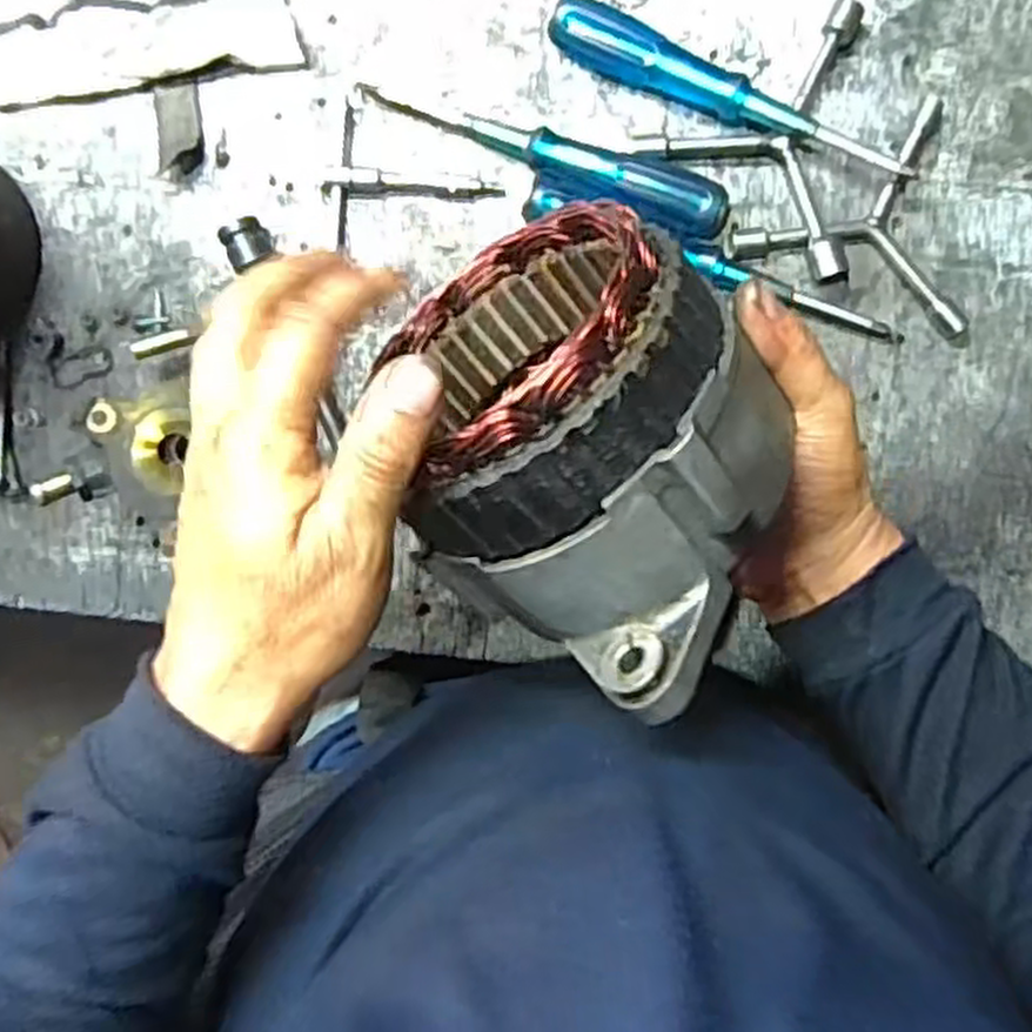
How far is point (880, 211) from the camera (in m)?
0.470
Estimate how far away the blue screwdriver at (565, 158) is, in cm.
47.7
